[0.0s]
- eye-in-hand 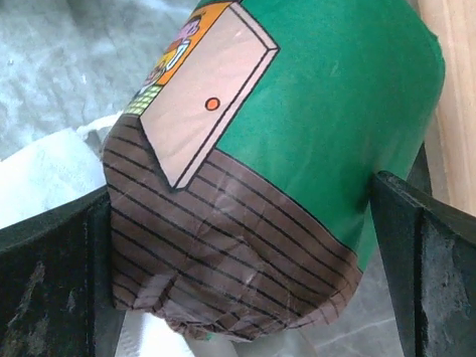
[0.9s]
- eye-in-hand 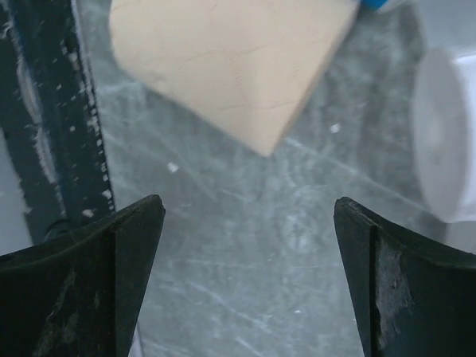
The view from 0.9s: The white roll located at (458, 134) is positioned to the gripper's right.
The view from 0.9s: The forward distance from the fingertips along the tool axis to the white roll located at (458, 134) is 0.032 m.
